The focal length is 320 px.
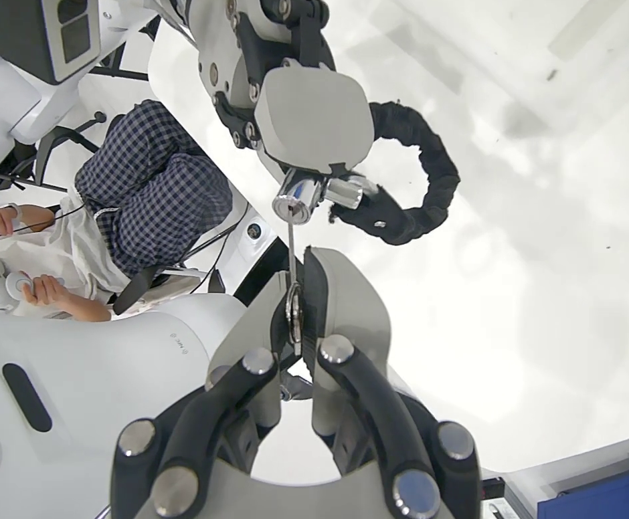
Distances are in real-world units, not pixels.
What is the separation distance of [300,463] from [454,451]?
2.085 meters

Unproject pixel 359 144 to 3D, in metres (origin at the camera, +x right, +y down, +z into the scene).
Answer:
(0.020, -0.054, 0.150)

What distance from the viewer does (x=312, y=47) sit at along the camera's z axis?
0.465 ft

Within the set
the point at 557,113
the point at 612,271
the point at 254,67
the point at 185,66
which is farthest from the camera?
the point at 185,66

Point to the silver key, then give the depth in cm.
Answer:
(295, 307), 11.6 cm

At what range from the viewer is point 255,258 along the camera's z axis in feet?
3.157

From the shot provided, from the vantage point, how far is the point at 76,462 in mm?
249

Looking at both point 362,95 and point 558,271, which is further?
point 558,271

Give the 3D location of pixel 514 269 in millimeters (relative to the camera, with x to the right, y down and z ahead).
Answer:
(258, 13, 410)

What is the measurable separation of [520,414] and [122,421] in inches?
20.84

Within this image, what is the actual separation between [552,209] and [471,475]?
41.1 cm

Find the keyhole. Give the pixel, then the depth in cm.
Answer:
[292, 207], 13.9 cm

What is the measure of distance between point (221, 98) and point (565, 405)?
54.9cm

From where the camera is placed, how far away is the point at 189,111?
61.5 cm

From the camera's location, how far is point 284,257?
986mm

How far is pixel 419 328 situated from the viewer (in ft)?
1.643

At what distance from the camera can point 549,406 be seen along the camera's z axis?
0.427m

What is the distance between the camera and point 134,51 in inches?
59.87

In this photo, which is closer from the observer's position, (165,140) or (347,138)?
(347,138)
